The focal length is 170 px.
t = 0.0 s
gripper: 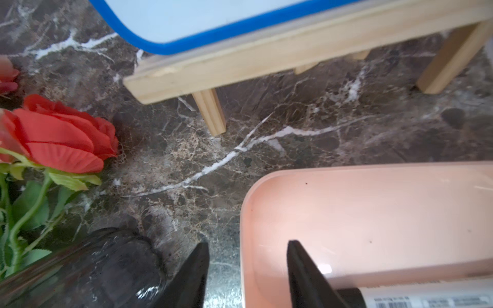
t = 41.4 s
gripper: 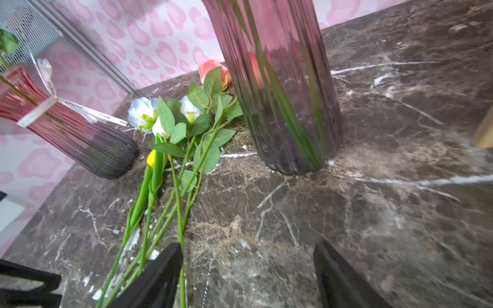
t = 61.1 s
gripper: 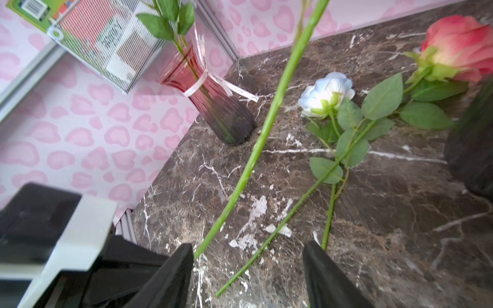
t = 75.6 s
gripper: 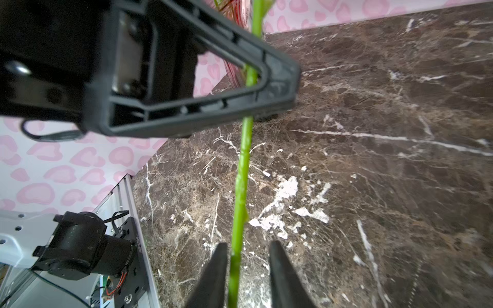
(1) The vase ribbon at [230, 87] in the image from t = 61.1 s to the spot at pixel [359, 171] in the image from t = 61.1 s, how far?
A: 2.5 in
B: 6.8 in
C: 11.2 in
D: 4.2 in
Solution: C: 11.2 in
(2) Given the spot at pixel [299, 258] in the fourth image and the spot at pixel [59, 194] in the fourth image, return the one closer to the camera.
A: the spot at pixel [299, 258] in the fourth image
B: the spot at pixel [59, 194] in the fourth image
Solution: A: the spot at pixel [299, 258] in the fourth image
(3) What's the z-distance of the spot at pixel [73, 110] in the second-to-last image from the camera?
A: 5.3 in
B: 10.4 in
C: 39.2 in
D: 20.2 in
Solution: D: 20.2 in
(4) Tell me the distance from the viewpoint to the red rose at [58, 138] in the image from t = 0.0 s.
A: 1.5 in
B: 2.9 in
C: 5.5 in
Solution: C: 5.5 in
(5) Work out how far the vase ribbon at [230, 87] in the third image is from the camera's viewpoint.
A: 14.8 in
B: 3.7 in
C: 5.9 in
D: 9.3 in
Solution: A: 14.8 in
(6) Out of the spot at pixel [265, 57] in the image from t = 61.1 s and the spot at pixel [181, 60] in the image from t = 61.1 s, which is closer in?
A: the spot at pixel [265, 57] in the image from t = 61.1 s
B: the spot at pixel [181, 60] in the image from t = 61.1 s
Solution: B: the spot at pixel [181, 60] in the image from t = 61.1 s
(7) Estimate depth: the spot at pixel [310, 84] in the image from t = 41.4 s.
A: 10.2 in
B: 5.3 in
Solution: B: 5.3 in
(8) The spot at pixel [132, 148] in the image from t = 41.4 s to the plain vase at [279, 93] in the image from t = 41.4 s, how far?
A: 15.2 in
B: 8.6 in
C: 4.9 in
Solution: A: 15.2 in
